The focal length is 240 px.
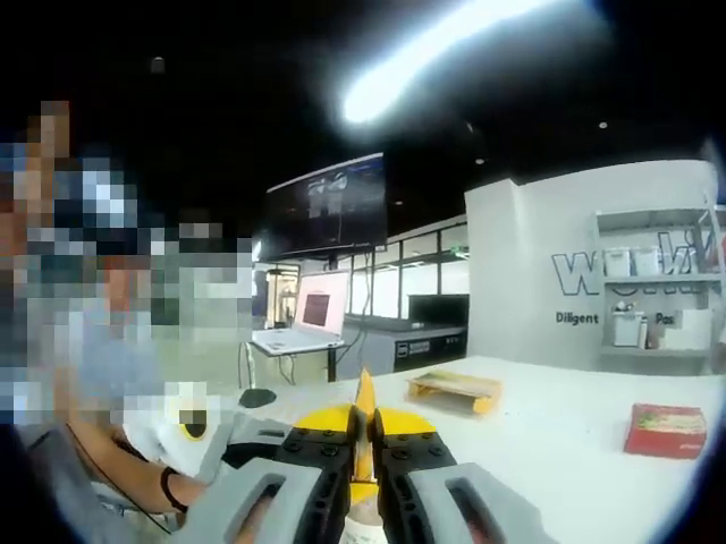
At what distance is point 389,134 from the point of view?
6.838ft

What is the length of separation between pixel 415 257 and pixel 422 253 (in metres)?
0.190

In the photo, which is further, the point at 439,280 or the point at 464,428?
the point at 439,280

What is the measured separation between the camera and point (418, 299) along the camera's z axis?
4.217 m

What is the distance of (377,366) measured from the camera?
2533 mm

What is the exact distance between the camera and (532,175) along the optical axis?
2153mm

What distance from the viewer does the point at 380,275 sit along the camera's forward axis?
5.437 m

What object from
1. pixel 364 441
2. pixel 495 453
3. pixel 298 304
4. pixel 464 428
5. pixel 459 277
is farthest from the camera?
pixel 459 277

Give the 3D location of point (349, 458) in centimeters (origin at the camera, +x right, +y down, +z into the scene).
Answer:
(-0.5, 5.6, 6.9)

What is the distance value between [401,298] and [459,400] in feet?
14.177

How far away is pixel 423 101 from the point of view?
158.8cm

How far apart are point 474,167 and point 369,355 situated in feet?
8.669

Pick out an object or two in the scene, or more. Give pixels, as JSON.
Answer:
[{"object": "red box", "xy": [664, 430]}]

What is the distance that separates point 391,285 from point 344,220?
4.393 metres

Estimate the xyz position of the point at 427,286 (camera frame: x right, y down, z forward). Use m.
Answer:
(1.129, -0.164, 4.315)

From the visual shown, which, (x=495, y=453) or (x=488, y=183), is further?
(x=488, y=183)

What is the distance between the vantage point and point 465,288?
3584 millimetres

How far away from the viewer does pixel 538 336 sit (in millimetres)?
2158
